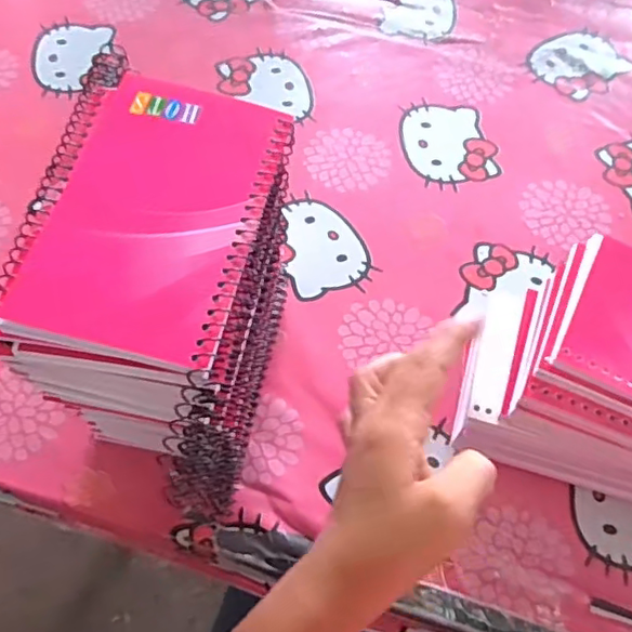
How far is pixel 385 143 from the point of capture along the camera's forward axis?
50.1cm

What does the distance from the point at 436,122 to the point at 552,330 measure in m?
0.262

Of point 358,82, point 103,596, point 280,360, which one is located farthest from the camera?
point 103,596

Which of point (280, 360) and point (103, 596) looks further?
point (103, 596)

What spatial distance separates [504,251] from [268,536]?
259 millimetres

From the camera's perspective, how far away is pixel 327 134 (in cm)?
50.4

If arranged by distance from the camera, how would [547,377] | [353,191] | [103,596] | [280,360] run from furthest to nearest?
[103,596], [353,191], [280,360], [547,377]

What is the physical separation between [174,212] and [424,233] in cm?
24.8

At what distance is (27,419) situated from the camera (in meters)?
0.391

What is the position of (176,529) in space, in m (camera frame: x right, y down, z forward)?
(-0.081, 0.124, 0.362)

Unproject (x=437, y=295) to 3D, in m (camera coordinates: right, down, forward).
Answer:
(0.086, -0.014, 0.441)

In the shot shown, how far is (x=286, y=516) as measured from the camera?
0.368m

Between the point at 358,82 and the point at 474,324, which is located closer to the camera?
the point at 474,324

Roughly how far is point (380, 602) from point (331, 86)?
412 millimetres

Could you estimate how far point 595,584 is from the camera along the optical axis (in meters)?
0.354

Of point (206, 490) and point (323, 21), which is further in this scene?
point (323, 21)

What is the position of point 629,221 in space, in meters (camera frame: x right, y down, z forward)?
(0.235, -0.071, 0.471)

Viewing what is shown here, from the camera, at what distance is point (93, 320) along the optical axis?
0.233 m

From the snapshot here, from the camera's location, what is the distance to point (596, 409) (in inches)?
11.70

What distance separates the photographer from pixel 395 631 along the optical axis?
39.1 centimetres

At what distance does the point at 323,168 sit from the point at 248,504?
0.259 m

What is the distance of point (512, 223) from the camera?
469 mm

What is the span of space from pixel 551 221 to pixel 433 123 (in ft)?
0.406
